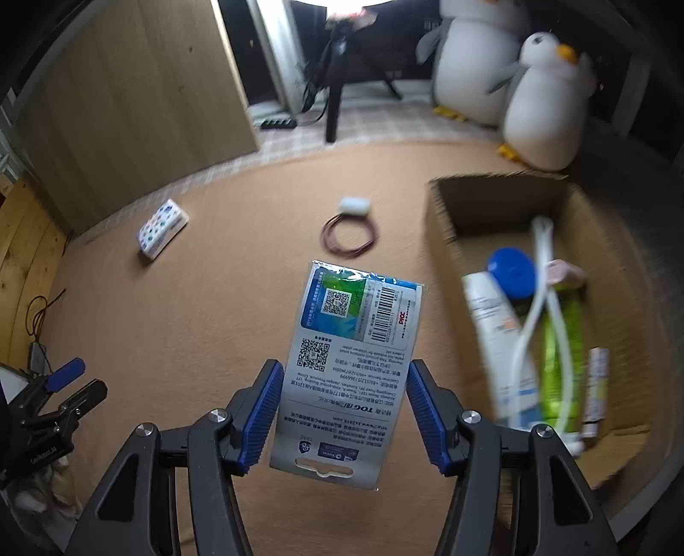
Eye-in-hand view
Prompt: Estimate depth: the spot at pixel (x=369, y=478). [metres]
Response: 0.106 metres

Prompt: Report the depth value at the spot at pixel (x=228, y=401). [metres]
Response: 0.209 metres

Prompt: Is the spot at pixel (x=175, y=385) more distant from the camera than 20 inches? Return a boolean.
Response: False

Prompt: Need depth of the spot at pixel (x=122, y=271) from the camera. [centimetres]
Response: 30.4 centimetres

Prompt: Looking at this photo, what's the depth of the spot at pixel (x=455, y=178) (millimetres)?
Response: 201 millimetres

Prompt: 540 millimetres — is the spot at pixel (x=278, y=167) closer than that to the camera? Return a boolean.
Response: True

